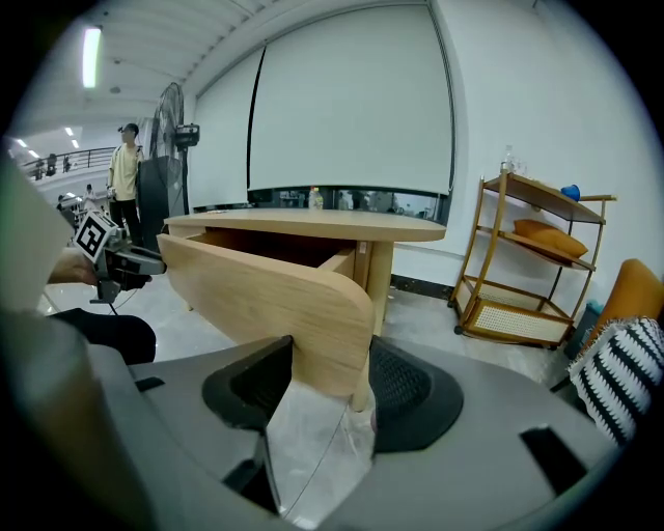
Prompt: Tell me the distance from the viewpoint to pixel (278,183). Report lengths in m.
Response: 1.266m.

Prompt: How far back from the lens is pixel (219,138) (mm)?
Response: 1385mm.

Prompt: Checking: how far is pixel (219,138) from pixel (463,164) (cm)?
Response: 245.9cm.

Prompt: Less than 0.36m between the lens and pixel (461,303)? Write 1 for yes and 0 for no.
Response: 0

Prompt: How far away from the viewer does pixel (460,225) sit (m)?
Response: 0.673m.

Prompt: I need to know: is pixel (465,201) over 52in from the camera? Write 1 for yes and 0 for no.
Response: 0

